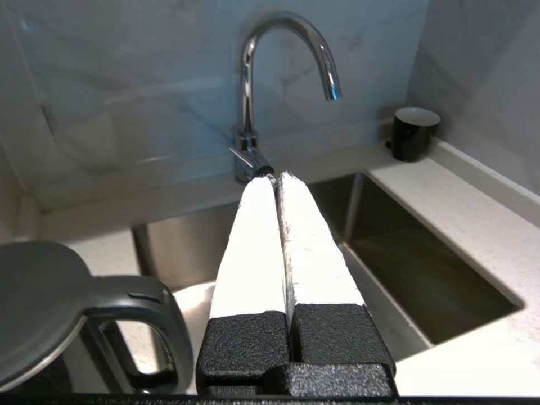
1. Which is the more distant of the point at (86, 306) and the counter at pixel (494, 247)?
the counter at pixel (494, 247)
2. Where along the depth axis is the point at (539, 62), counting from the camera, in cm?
roughly 62.0 centimetres
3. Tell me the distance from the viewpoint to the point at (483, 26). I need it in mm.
roughly 684 millimetres
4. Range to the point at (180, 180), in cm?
roughly 74.1 centimetres
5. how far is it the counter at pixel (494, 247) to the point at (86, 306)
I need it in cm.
roughly 63.0 centimetres
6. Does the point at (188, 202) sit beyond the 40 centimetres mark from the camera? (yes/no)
yes
